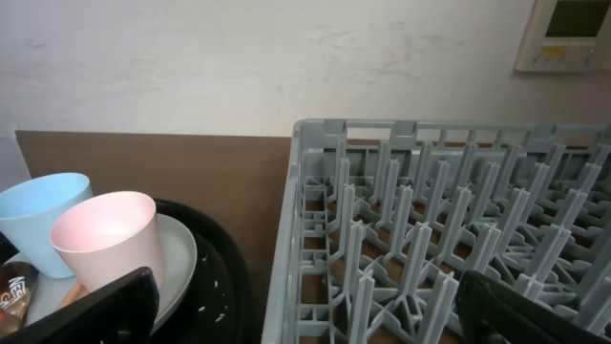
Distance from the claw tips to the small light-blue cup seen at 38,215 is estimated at 0.272 metres.
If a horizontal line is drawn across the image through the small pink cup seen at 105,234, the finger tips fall below it.
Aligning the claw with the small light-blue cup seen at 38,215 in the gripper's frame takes 0.221 metres to the left and 0.068 metres down.
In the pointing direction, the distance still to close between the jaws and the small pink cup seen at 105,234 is 0.160 metres.
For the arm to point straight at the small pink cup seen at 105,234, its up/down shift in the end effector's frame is 0.099 metres down.
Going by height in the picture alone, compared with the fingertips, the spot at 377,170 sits higher.
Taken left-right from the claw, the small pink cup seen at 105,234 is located 0.183 metres to the left.
